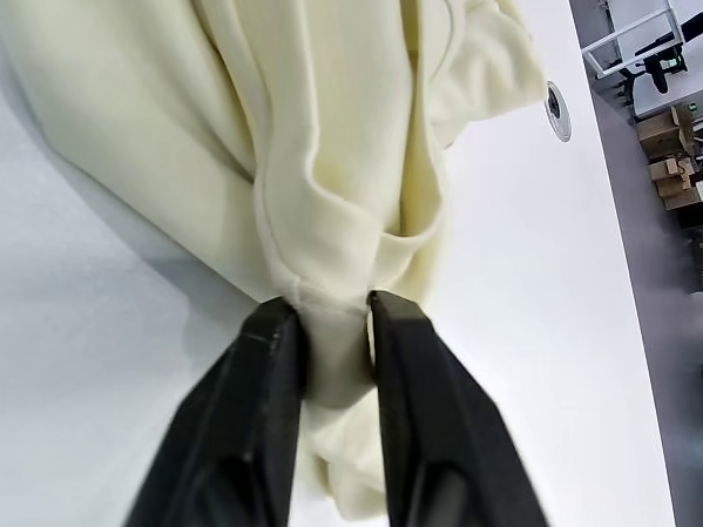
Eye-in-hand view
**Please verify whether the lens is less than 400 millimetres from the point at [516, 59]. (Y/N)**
Y.

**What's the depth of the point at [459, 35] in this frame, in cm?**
13.1 centimetres from the camera.

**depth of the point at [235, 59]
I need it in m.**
0.096 metres from the camera.

